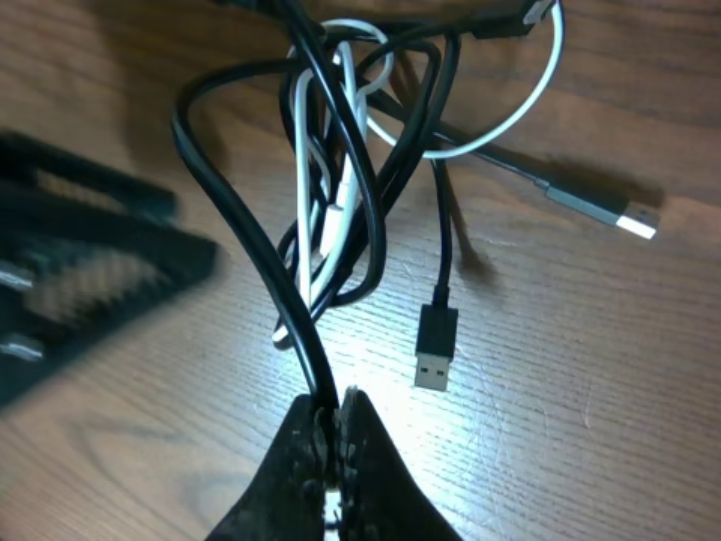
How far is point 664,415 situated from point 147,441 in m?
0.288

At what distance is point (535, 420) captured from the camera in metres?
0.226

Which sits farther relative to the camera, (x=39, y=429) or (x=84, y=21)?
(x=39, y=429)

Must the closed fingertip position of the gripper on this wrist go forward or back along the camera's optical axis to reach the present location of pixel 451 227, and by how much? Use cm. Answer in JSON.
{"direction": "forward", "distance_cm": 12.4}

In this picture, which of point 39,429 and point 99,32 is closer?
point 99,32

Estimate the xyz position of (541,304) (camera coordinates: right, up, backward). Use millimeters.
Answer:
(76, -14, -214)

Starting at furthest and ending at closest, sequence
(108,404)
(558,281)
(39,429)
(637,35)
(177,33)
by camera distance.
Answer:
(39,429)
(108,404)
(177,33)
(558,281)
(637,35)

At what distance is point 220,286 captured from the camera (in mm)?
265

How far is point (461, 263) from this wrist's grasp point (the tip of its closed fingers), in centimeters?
14.2

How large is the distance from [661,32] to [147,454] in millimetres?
349

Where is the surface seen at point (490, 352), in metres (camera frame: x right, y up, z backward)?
(0.058, -0.037, -0.226)

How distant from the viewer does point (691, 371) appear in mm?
203

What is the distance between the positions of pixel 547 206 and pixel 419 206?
0.052 metres

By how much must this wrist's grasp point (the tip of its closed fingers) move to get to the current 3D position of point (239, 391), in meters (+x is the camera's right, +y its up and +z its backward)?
(-0.062, -0.035, -0.181)

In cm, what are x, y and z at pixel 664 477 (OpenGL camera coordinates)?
(12.7, -8.7, -21.5)

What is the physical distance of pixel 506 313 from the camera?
0.220 metres

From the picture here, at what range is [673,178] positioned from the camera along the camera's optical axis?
0.623ft

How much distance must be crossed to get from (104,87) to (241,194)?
0.104 metres

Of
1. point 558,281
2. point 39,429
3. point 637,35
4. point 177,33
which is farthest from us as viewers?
point 39,429

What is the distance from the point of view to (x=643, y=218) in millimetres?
194

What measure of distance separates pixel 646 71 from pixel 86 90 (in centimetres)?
27.4

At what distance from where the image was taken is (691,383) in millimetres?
204

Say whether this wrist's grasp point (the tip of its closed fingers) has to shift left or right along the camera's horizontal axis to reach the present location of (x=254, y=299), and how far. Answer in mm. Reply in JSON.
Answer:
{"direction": "left", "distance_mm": 49}

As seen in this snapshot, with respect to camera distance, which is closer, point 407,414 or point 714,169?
point 714,169

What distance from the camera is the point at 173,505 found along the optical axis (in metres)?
0.316

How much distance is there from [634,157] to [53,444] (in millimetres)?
403

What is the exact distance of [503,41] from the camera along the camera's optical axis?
19.7 centimetres
